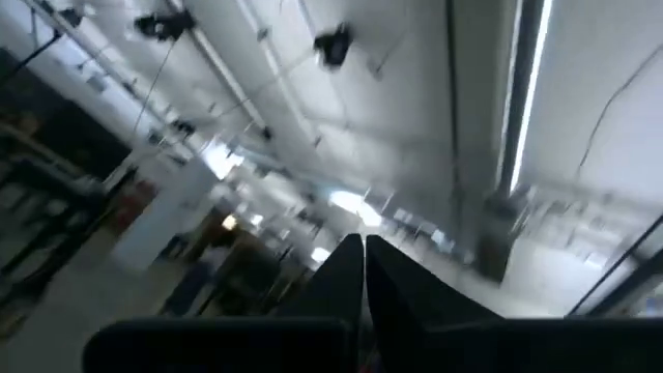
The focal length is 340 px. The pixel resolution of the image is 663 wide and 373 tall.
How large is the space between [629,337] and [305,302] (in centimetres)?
4.7

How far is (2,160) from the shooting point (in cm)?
223.3

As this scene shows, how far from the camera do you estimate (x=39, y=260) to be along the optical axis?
2.39 metres

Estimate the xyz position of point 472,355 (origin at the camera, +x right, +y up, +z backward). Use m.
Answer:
(0.017, -0.020, -0.041)

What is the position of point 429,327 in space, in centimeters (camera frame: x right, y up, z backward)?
(1.6, -2.3, -5.5)

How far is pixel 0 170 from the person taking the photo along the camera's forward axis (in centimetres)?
223.6

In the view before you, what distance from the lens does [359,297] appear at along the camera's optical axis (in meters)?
0.07

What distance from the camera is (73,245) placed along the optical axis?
249.3cm

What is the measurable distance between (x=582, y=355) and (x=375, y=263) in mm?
53

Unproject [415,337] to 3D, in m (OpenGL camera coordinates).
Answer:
(0.015, -0.027, -0.060)

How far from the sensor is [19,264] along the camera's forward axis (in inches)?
91.70

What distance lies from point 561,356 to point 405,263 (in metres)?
0.05

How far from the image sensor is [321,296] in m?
0.07

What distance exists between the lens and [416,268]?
0.258 feet

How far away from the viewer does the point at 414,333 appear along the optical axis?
60mm
